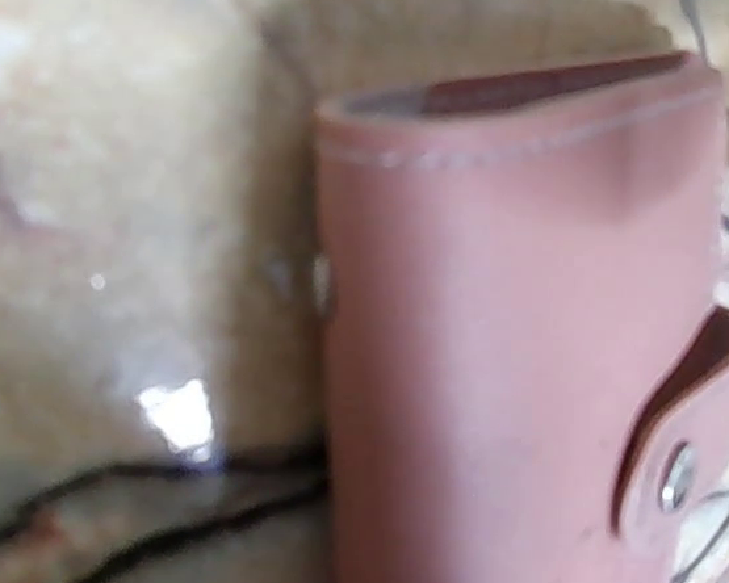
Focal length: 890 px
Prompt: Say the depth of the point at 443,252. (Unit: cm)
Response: 7 cm

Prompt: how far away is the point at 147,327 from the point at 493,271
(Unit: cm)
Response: 3 cm

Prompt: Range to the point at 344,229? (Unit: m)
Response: 0.07 m

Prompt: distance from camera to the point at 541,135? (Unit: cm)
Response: 8 cm

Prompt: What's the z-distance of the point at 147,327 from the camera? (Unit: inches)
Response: 3 in

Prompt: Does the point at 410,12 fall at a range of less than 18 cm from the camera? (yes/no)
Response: yes

